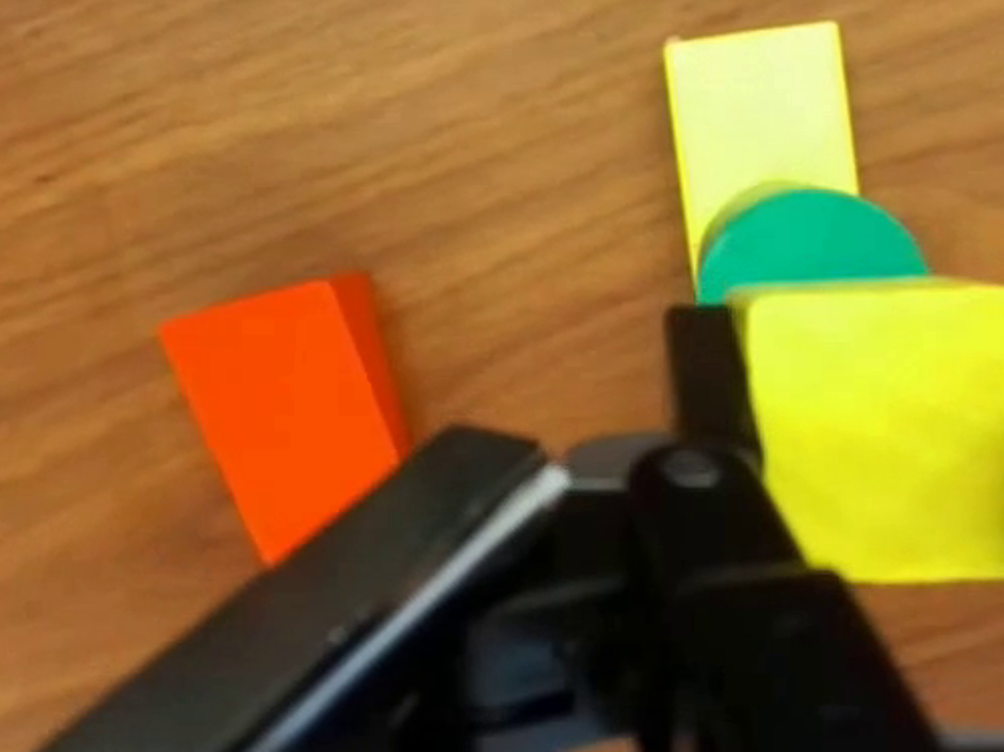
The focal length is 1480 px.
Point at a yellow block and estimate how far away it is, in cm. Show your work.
Location: (894, 365)
Edge pixels: (886, 283), (886, 581)
Apparent size = 581 − 283 = 298 px
Physical size ≈ 3.2 cm
Depth = focal length × physical size / apparent size = 1480 × 3.2 / 298 = 15.9 cm
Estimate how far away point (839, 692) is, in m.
0.089
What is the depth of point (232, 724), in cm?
9.2
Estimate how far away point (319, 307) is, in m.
0.246
